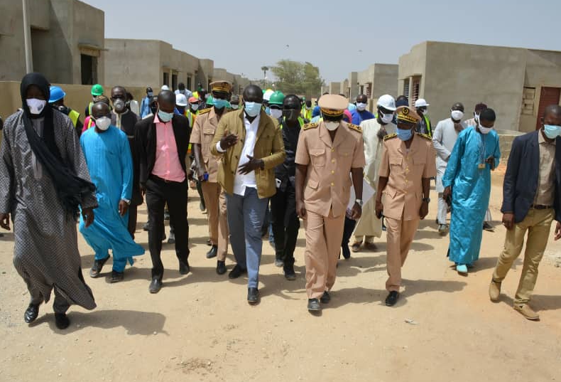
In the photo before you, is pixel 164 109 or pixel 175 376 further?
pixel 164 109

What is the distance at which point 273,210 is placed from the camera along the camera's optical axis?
5408mm

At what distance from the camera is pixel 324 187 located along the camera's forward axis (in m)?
4.29

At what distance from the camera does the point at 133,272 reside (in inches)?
213

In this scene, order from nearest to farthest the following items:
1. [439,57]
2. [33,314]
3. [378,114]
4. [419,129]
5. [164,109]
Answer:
[33,314], [164,109], [378,114], [419,129], [439,57]

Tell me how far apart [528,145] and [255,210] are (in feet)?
8.18

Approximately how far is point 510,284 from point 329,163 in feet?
8.21

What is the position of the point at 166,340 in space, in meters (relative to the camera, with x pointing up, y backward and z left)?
(-1.15, -3.86, 0.88)

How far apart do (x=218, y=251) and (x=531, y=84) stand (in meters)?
17.0

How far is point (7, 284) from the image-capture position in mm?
4988

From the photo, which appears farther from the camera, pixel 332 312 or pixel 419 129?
pixel 419 129

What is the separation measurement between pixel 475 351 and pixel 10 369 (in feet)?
11.0

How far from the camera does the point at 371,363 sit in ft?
11.7

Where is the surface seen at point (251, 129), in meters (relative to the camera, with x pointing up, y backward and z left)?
(0.57, -4.65, 0.27)

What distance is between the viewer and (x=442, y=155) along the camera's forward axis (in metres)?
7.54

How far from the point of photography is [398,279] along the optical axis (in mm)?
4665

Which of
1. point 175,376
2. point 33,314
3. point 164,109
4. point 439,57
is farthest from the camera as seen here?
point 439,57

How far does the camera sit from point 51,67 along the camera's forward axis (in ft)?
56.5

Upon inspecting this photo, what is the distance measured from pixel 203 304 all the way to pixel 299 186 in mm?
1393

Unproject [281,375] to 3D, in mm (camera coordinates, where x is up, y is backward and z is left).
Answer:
(-1267, -3399, -8)

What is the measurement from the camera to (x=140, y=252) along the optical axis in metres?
5.09

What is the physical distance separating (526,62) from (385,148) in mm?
16222

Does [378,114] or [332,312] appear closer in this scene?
[332,312]
